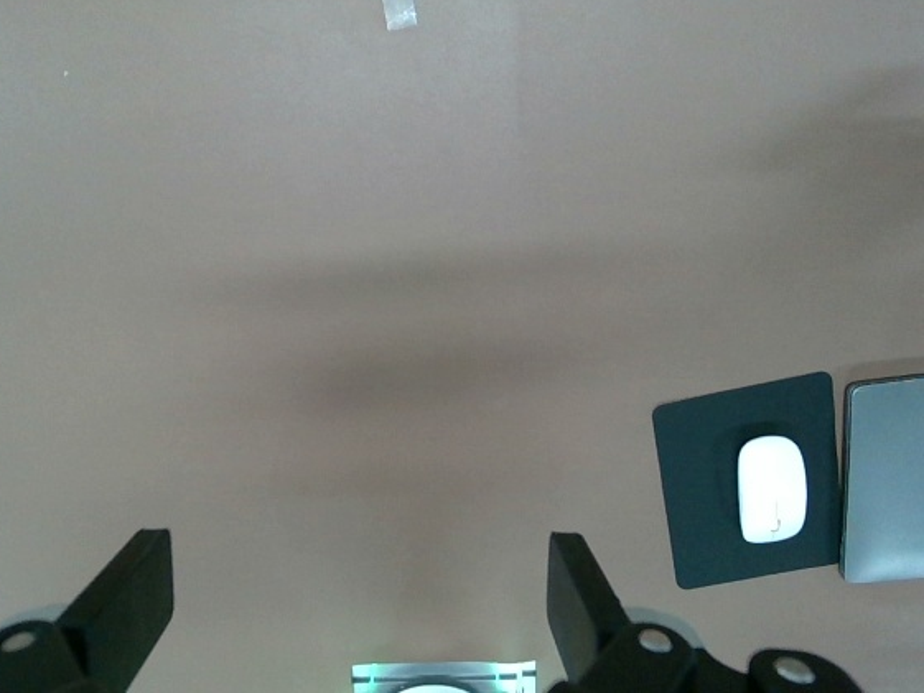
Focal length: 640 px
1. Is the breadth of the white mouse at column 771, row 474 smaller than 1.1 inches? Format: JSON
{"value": false}
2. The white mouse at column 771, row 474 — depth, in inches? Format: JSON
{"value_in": 22.8}
